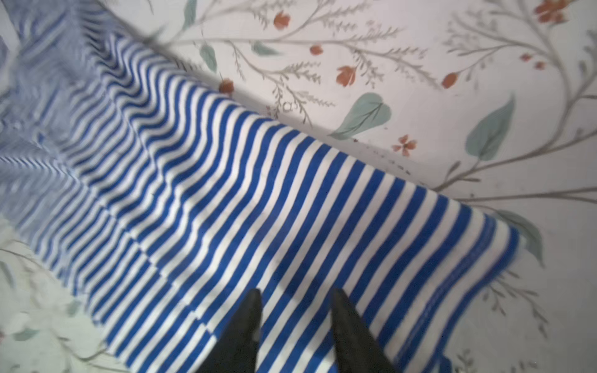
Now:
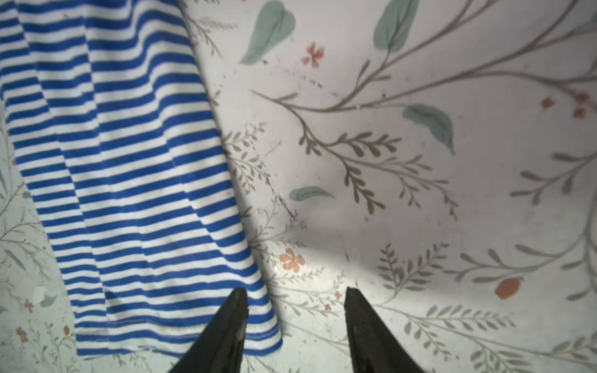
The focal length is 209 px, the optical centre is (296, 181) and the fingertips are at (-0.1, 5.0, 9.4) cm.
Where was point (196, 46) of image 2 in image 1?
[288, 112]
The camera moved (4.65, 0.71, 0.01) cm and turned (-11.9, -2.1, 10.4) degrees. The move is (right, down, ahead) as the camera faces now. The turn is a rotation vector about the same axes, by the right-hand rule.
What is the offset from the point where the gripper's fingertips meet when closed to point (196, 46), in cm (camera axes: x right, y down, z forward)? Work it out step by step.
Same point in image 1: (288, 112)
Lens distortion: small
With the camera's turn undone = (288, 112) rotated by (11.9, 2.1, -10.4) degrees = (278, 62)
Disparity in x = 278 − 196 = 82 px
Pixels from centre = 278 − 296 = -18 px
Depth = (focal length × move right − pixels from centre × move ahead) / disparity = (209 × 4.65 − (-18) × 0.01) / 82 = (971.85 − (-0.18)) / 82 = 972.03 / 82 = 11.9 cm
Right of the camera ≈ -5.7 cm
Down from the camera ≈ -7.2 cm
From the fingertips = (right, down, depth) − fingertips = (-5.7, -7.2, 11.9) − (-0.1, 5.0, 9.4) = (-5.6, -12.2, 2.5) cm
Between the fingers? no
